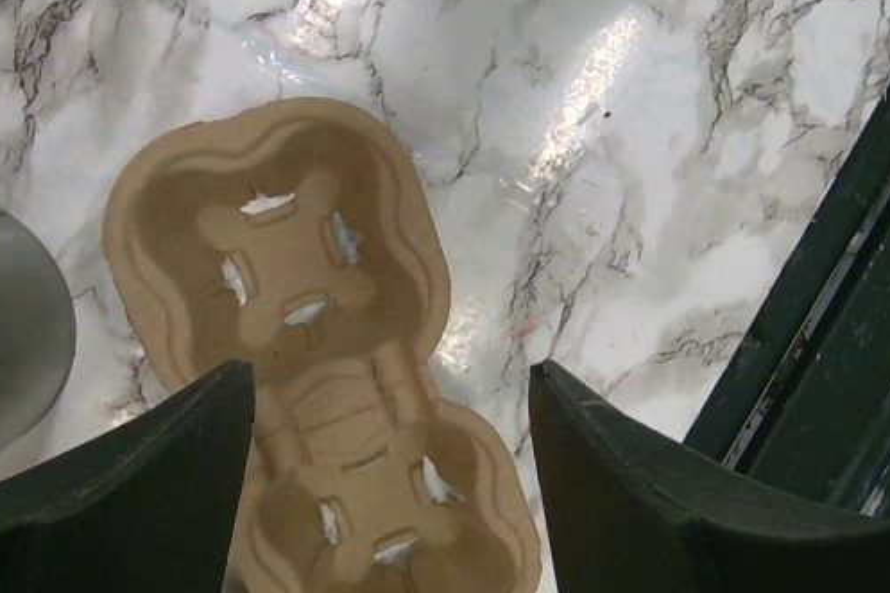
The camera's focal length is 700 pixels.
how much left or right till im lined up with the brown pulp carrier @ column 273, row 239
Roughly is fine. Answer: It's 50 millimetres to the left.
At what distance from the camera does the brown pulp carrier @ column 273, row 239 appear? Roughly is fine. Answer: Maybe 273 millimetres.
